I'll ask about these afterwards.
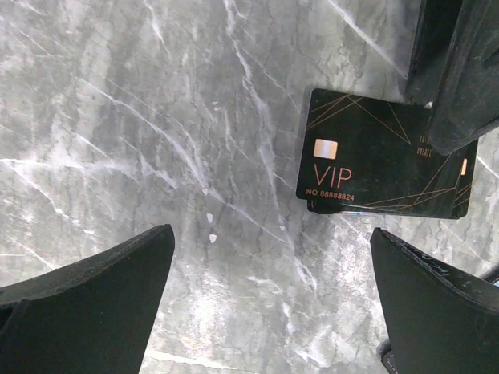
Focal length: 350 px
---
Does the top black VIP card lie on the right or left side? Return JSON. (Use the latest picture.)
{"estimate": "right"}

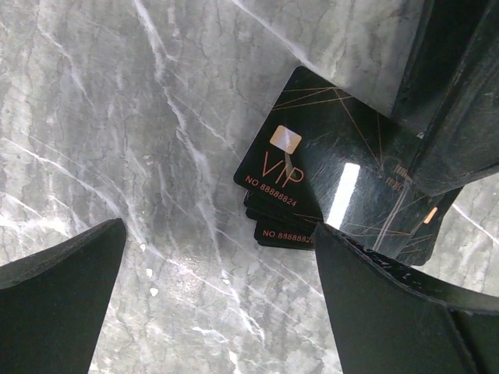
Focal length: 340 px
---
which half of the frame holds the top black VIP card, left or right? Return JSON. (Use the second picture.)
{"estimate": "right"}

